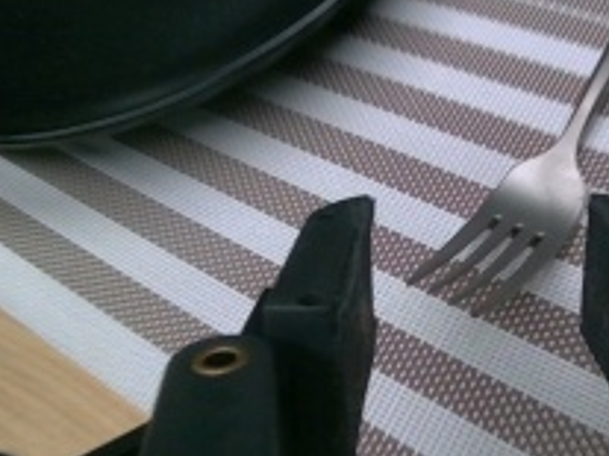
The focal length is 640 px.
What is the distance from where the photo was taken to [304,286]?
3.08 inches

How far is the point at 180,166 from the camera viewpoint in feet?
0.683

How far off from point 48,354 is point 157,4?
0.126m

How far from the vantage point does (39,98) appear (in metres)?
0.225

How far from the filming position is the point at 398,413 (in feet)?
0.486

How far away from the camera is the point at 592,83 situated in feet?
0.554

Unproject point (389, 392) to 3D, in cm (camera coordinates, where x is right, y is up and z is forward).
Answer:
(2.0, -3.9, 15.1)

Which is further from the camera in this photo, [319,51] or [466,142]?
[319,51]

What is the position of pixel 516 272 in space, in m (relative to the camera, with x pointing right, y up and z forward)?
(0.053, -0.011, 0.154)

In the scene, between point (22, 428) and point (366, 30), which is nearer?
point (22, 428)

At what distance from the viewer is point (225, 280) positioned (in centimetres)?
18.2

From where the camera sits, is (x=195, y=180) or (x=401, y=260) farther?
(x=195, y=180)

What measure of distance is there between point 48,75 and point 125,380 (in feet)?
0.379

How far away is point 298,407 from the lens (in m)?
0.077

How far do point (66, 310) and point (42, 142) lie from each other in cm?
4.7

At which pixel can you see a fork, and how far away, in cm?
(572,145), 16.3 cm

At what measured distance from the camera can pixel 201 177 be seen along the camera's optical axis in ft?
0.666

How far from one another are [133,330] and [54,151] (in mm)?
79
